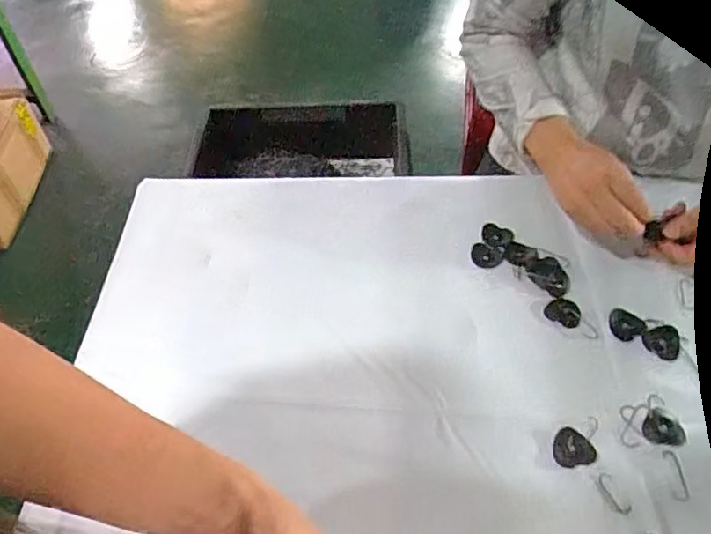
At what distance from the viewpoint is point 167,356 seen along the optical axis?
22.75 inches

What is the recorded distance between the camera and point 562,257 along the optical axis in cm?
63.3

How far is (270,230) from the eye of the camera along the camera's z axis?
68.2 cm

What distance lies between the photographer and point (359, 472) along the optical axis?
19.49 inches

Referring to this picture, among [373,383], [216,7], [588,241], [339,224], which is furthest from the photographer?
[216,7]

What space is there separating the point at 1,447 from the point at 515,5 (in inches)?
25.49

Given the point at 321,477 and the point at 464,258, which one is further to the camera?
the point at 464,258

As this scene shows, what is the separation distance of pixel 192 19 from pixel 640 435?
2.283 metres

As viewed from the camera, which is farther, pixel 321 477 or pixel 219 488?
pixel 321 477

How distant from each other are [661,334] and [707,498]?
15.7 cm

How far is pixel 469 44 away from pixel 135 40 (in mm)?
1822

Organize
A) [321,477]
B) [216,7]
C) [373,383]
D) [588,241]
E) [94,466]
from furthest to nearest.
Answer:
[216,7]
[588,241]
[373,383]
[321,477]
[94,466]

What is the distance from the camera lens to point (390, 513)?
18.72 inches

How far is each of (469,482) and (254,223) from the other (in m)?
0.386

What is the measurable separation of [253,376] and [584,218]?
38.8cm

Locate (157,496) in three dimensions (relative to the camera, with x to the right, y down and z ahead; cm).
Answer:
(-10.3, 12.0, 29.2)

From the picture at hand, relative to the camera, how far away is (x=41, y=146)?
1.595 meters

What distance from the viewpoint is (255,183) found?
0.741m

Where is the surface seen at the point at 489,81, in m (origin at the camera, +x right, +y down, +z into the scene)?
(0.169, -0.233, 0.704)

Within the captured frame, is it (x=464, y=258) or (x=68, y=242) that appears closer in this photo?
(x=464, y=258)

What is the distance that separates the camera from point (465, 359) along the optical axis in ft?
1.845

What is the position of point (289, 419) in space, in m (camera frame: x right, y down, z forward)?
(-0.063, 0.145, 0.534)

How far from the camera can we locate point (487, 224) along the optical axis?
2.189 feet
